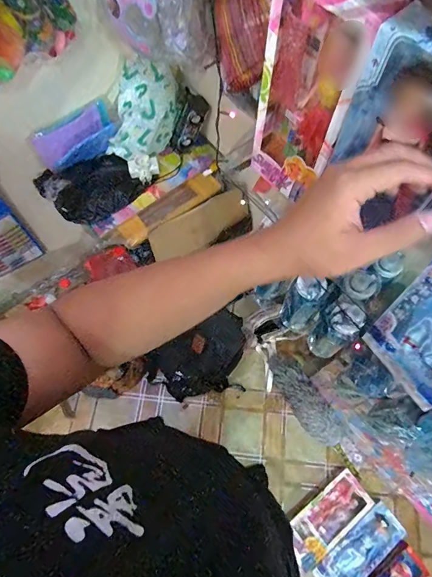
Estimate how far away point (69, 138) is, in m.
1.07
